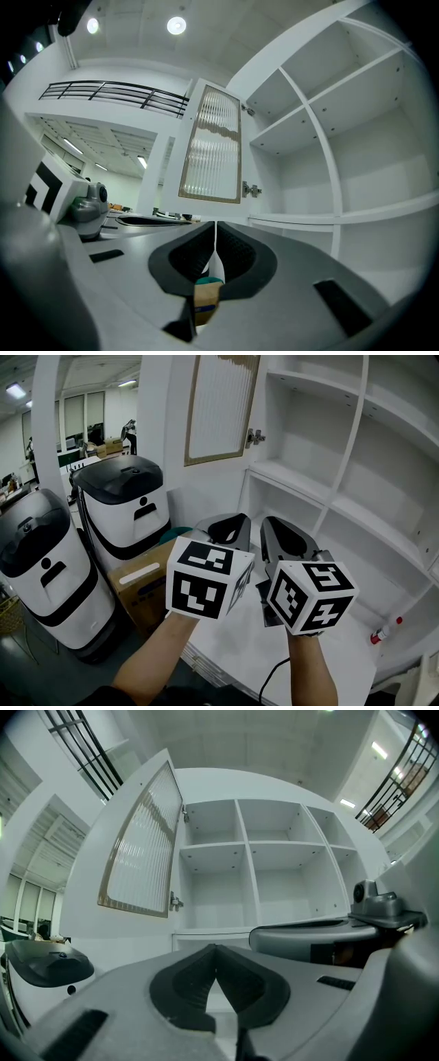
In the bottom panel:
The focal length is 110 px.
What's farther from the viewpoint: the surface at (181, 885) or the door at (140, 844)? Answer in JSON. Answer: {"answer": "surface at (181, 885)"}
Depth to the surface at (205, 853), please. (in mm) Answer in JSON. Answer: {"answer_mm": 471}
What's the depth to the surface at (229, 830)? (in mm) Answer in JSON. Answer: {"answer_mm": 742}
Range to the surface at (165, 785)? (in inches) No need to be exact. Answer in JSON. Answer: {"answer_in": 12}
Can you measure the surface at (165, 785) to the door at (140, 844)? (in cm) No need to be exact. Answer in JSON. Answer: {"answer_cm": 28}
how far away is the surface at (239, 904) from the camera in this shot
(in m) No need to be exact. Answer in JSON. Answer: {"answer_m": 0.58}
